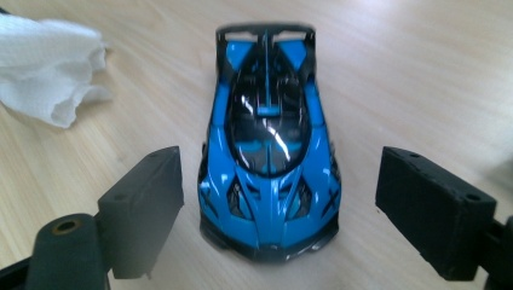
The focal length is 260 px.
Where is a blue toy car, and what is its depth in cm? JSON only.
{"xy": [270, 186], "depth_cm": 11.9}
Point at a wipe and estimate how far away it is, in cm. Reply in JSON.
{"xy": [53, 83], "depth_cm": 18.5}
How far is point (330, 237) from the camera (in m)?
0.121
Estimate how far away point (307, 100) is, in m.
0.148
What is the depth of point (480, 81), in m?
0.194
